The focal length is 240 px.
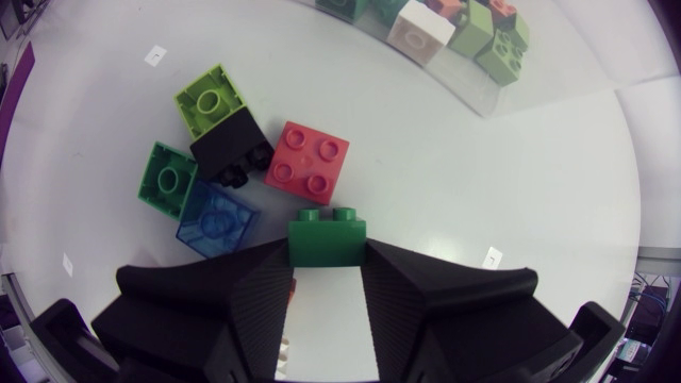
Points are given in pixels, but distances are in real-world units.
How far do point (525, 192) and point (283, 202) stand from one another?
0.565 ft

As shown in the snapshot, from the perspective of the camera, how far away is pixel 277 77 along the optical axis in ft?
0.431

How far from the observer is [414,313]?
1.75 inches

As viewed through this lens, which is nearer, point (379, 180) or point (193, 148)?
point (193, 148)

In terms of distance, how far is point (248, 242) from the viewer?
0.377ft

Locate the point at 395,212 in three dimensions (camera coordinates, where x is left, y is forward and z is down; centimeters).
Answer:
(-3.6, 13.0, 1.8)

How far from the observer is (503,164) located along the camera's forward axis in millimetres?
139

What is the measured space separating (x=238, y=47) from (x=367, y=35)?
0.084 metres

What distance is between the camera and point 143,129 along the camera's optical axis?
0.122 m

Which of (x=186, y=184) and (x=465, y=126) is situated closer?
(x=186, y=184)

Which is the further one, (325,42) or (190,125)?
(325,42)

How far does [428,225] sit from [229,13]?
19.6cm

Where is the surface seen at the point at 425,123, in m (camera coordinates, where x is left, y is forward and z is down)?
(-0.057, 0.136, -0.034)

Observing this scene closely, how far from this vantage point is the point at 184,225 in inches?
3.91

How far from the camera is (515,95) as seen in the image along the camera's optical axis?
0.099m

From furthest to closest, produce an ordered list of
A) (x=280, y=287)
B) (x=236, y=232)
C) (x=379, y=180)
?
(x=379, y=180) → (x=236, y=232) → (x=280, y=287)

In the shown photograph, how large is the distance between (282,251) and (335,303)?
0.191 ft

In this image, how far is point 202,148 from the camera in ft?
0.309

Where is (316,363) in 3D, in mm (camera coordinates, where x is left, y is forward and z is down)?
(9, 118, 114)

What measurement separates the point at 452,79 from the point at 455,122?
2.8 cm

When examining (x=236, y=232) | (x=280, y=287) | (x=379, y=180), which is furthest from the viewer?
(x=379, y=180)

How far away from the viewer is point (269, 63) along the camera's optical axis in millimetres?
132
